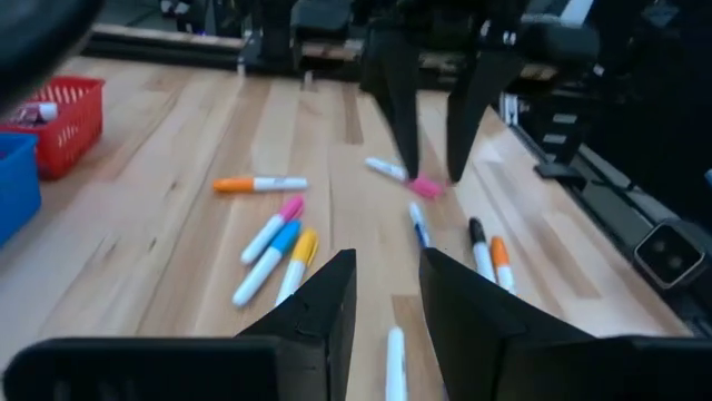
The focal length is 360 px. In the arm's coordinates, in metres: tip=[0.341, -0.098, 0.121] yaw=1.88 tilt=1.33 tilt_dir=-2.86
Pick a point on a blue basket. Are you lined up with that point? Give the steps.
Blue basket: pixel (20, 199)
Where the gripper would land, going straight down: below the picture
Offset right in the picture ≈ -0.253 m
Offset up in the picture ≈ 0.139 m
Picture right, in the arm's axes = (cos(yaw), sin(yaw)) = (cos(1.88), sin(1.88)) = (-0.304, 0.953)
Picture up, in the arm's axes = (-sin(yaw), cos(yaw)) = (-0.953, -0.304)
Move = offset right · picture right + offset up · picture up = -0.253 · (-0.304, 0.953) + 0.139 · (-0.953, -0.304) = (-0.056, -0.283) m
New position = tip + move = (0.341, -0.098) + (-0.056, -0.283) = (0.285, -0.381) m
Distance to move = √((-0.056)² + (-0.283)²) = 0.288 m
Lined up (within 0.02 m)? 0.288 ≥ 0.02, so no
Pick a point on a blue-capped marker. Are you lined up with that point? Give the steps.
Blue-capped marker: pixel (283, 243)
Where the gripper would land, going straight down: below the picture
Offset right in the picture ≈ -0.058 m
Offset up in the picture ≈ 0.133 m
Picture right, in the arm's axes = (cos(yaw), sin(yaw)) = (cos(1.88), sin(1.88)) = (-0.304, 0.953)
Picture up, in the arm's axes = (-sin(yaw), cos(yaw)) = (-0.953, -0.304)
Move = offset right · picture right + offset up · picture up = -0.058 · (-0.304, 0.953) + 0.133 · (-0.953, -0.304) = (-0.109, -0.096) m
New position = tip + move = (0.341, -0.098) + (-0.109, -0.096) = (0.232, -0.194) m
Distance to move = √((-0.109)² + (-0.096)²) = 0.145 m
Lined up (within 0.02 m)? 0.145 ≥ 0.02, so no
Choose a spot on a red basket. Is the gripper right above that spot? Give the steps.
Red basket: pixel (70, 134)
Where the gripper would land, going straight down: below the picture
Offset right in the picture ≈ -0.263 m
Offset up in the picture ≈ 0.218 m
Picture right, in the arm's axes = (cos(yaw), sin(yaw)) = (cos(1.88), sin(1.88)) = (-0.304, 0.953)
Picture up, in the arm's axes = (-sin(yaw), cos(yaw)) = (-0.953, -0.304)
Move = offset right · picture right + offset up · picture up = -0.263 · (-0.304, 0.953) + 0.218 · (-0.953, -0.304) = (-0.128, -0.317) m
New position = tip + move = (0.341, -0.098) + (-0.128, -0.317) = (0.213, -0.415) m
Distance to move = √((-0.128)² + (-0.317)²) = 0.342 m
Lined up (within 0.02 m)? 0.342 ≥ 0.02, so no
